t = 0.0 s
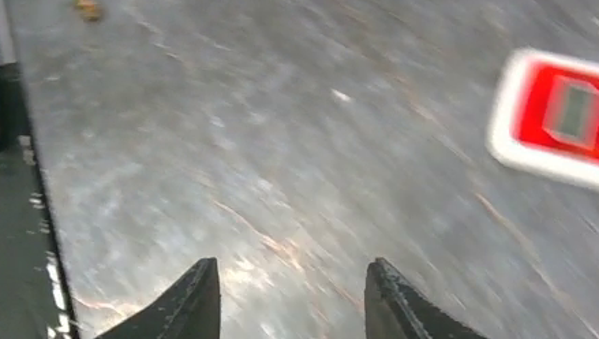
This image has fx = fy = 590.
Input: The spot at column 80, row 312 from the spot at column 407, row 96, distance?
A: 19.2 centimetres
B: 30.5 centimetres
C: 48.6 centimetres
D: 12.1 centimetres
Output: A: 19.2 centimetres
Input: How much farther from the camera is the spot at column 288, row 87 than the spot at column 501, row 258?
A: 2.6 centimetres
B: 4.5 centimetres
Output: B: 4.5 centimetres
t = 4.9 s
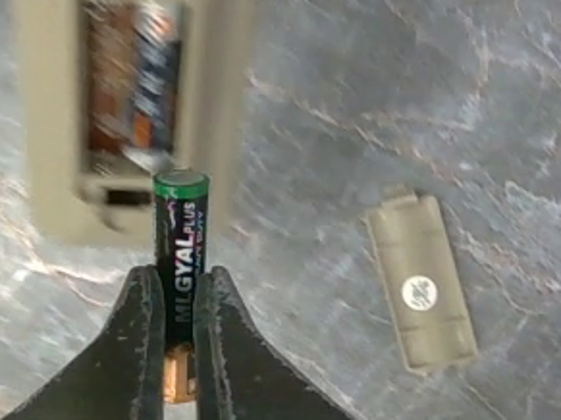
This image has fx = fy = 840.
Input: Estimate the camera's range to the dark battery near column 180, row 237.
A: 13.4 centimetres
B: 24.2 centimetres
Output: A: 13.4 centimetres
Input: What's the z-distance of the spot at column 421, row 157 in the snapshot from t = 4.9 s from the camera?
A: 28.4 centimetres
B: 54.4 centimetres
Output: A: 28.4 centimetres
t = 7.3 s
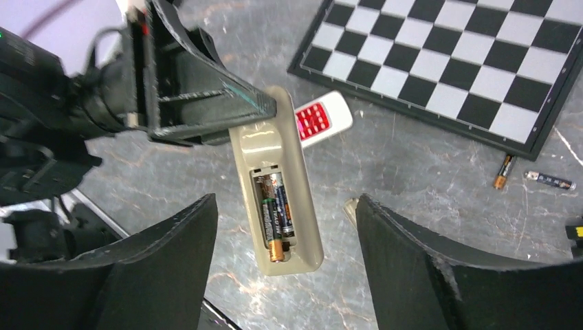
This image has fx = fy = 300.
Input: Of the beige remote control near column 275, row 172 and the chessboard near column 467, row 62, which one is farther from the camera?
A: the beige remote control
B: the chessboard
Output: B: the chessboard
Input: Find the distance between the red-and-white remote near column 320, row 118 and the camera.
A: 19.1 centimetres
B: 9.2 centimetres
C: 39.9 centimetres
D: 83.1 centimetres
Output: C: 39.9 centimetres
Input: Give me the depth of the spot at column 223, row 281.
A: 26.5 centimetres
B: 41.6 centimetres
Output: B: 41.6 centimetres
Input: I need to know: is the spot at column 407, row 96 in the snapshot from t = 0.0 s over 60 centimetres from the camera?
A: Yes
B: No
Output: B: No
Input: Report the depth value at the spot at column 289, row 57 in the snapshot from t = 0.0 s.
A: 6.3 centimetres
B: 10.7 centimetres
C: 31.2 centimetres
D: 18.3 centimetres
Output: C: 31.2 centimetres
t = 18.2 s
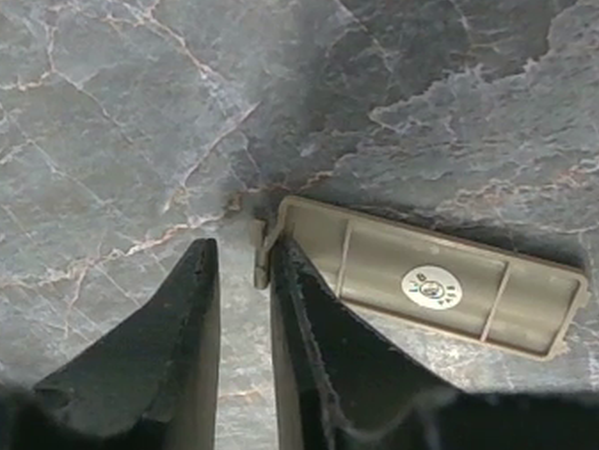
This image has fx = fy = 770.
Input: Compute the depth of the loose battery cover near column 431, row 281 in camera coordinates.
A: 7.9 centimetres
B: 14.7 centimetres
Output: B: 14.7 centimetres
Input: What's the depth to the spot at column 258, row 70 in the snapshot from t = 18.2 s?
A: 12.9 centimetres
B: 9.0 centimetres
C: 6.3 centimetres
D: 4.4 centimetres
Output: A: 12.9 centimetres
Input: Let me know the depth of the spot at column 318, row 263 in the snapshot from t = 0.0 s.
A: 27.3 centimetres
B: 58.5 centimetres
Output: A: 27.3 centimetres
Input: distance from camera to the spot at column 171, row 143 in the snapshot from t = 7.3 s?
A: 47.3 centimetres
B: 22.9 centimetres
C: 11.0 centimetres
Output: B: 22.9 centimetres
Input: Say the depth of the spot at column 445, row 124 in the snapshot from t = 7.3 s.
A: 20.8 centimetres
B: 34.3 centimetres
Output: B: 34.3 centimetres
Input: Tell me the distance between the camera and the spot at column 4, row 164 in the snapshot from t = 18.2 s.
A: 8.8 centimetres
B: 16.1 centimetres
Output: B: 16.1 centimetres
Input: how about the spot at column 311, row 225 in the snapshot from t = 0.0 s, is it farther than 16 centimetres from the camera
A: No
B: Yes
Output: B: Yes
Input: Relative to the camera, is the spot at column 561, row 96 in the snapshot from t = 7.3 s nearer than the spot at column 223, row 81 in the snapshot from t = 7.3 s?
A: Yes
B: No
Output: B: No
